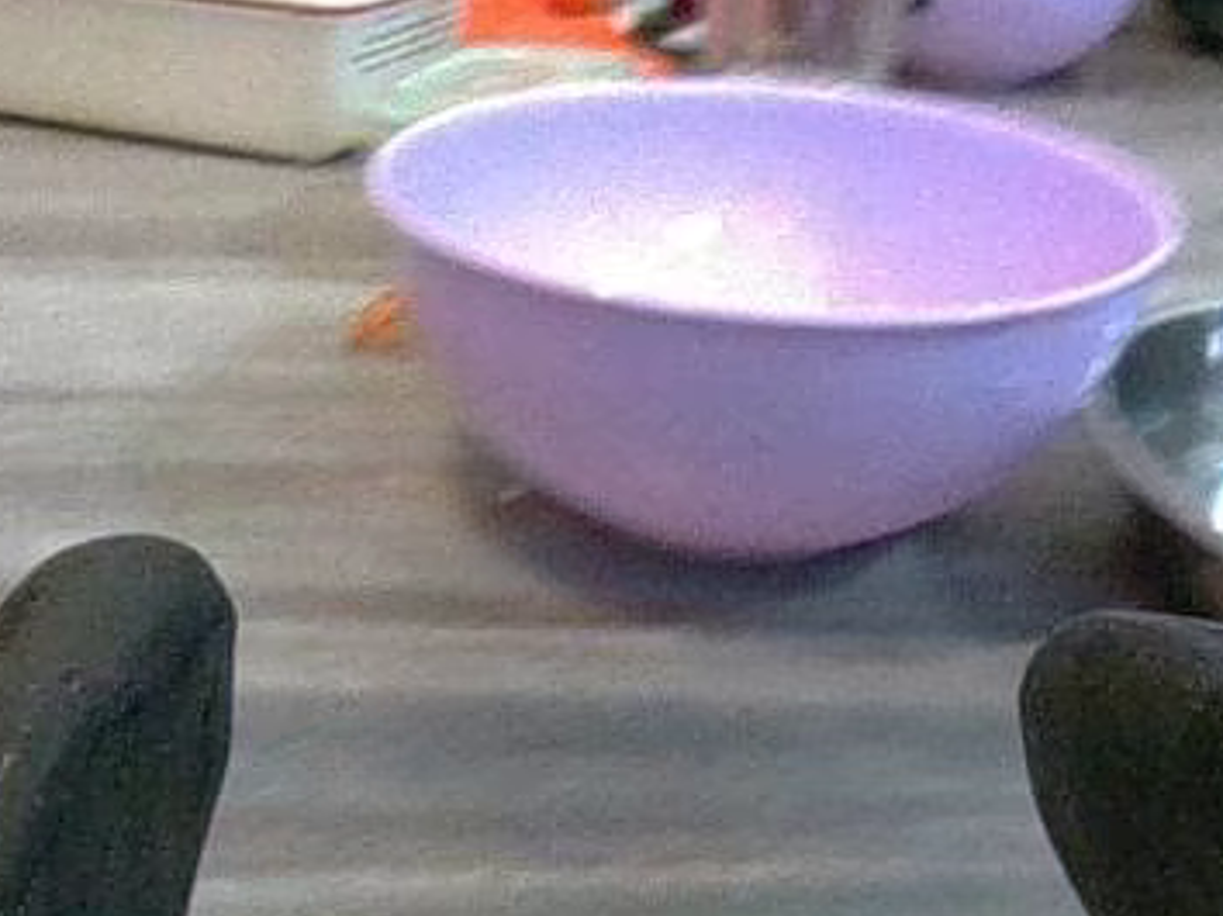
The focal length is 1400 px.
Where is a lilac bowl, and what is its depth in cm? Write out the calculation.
Position in the image: (661, 371)
Edge pixels: (419, 319), (1134, 319)
Apparent size = 1134 - 419 = 715 px
Real size ≈ 11.5 cm
Distance = focal length · real size / apparent size = 1400 · 11.5 / 715 = 22.5 cm
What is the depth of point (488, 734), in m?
0.215
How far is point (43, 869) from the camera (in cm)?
6.5
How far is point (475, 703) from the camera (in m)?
0.222
